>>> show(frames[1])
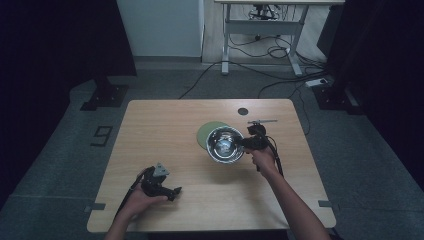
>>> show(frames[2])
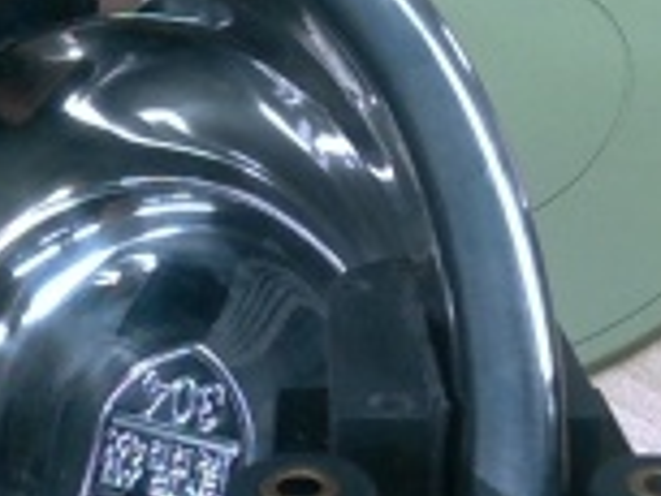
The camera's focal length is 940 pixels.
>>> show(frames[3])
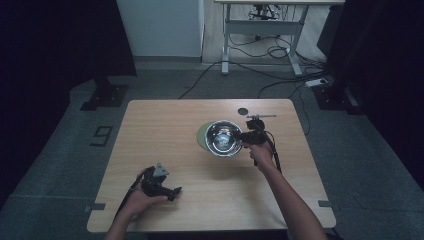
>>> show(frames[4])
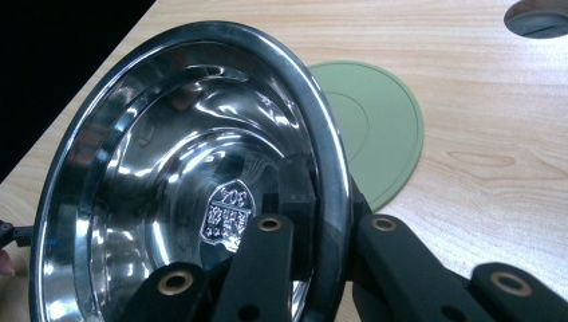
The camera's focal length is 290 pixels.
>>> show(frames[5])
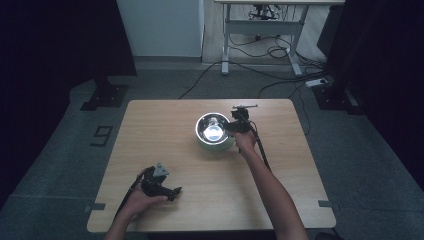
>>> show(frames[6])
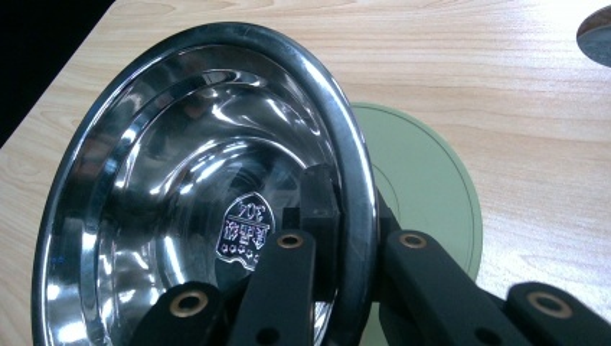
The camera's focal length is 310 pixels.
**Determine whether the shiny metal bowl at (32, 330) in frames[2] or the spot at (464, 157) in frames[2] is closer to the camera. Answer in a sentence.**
Of the shiny metal bowl at (32, 330) in frames[2] and the spot at (464, 157) in frames[2], the one in front from the camera's view is the spot at (464, 157) in frames[2].

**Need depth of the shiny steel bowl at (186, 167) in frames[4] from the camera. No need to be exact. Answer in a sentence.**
The shiny steel bowl at (186, 167) in frames[4] has a depth from the camera of 18 centimetres.

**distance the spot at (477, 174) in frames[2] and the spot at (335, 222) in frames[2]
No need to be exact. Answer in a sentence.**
The distance separating the spot at (477, 174) in frames[2] and the spot at (335, 222) in frames[2] is roughly 6 centimetres.

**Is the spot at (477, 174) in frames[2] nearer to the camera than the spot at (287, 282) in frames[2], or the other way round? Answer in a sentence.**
Of the spot at (287, 282) in frames[2] and the spot at (477, 174) in frames[2], the shallower in depth is the spot at (477, 174) in frames[2].

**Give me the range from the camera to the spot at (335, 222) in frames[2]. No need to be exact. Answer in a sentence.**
Along the camera's viewing axis, the spot at (335, 222) in frames[2] is 14 centimetres out.

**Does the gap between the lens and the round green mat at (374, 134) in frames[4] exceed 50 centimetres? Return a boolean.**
False

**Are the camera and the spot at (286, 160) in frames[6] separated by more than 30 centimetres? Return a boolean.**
False

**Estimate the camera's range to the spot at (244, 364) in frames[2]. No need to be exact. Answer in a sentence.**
The spot at (244, 364) in frames[2] is at a depth of 16 centimetres.

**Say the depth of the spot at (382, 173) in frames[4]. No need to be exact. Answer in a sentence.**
From the lens, the spot at (382, 173) in frames[4] is about 20 centimetres away.

